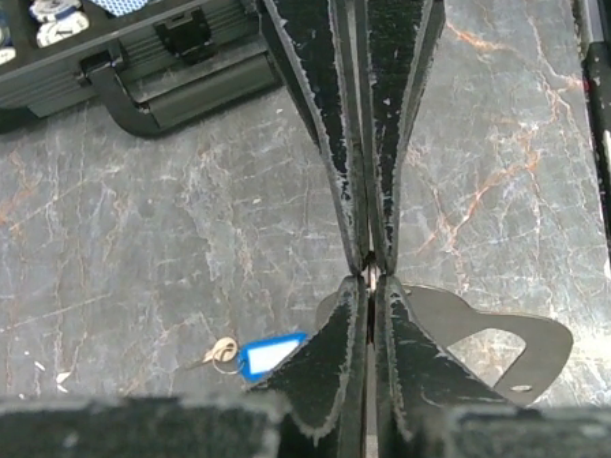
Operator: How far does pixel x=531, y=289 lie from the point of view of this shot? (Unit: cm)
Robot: It's about 34.1 cm away.
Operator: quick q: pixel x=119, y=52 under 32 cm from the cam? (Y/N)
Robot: N.
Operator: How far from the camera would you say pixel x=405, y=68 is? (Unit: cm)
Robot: I'd say 11.3 cm.
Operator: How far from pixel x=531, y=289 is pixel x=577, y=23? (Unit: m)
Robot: Estimated: 0.217 m.
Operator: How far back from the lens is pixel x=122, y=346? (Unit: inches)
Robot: Around 14.7 in.
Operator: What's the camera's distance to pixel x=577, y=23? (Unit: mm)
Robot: It's about 418 mm away.
